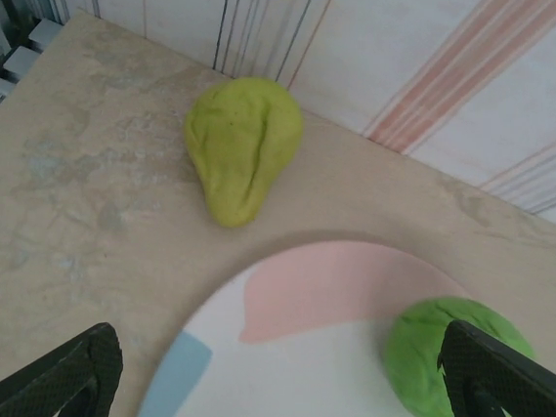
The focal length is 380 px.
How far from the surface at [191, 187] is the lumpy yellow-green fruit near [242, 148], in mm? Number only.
55

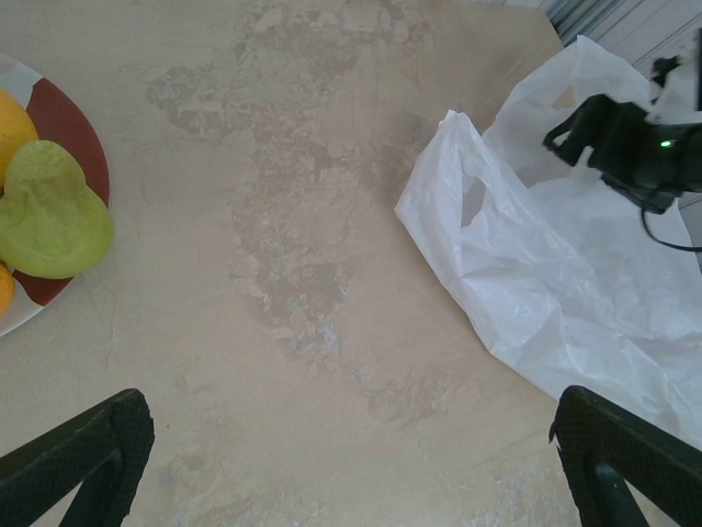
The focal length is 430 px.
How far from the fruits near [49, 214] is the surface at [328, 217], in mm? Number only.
224

